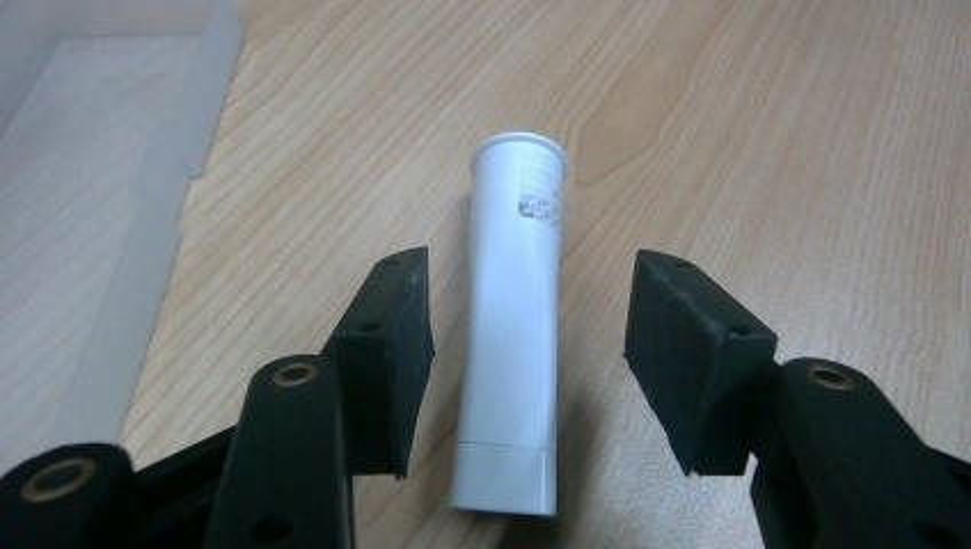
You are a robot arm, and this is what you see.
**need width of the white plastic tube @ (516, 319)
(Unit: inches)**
0.7 in

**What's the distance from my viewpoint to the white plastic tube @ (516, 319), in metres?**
0.111 m

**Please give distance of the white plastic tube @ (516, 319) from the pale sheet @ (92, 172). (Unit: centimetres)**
14.3 cm

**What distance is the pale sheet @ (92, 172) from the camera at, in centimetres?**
15.4 cm

